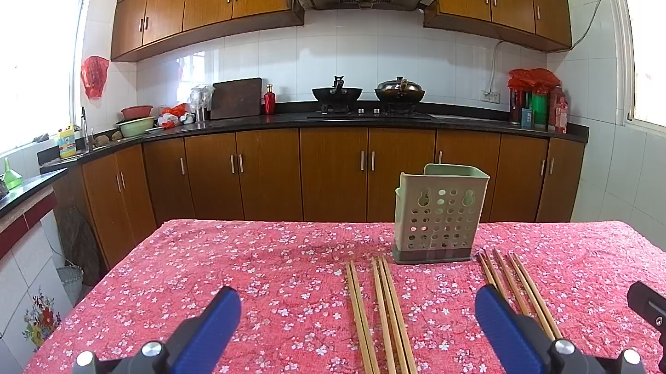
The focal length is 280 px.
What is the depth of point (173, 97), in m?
1.920
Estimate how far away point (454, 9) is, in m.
1.405
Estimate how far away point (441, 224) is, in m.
0.411
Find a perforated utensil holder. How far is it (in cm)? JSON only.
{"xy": [439, 206], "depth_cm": 39.8}
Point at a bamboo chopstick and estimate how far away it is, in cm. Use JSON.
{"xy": [375, 268], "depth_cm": 41.1}
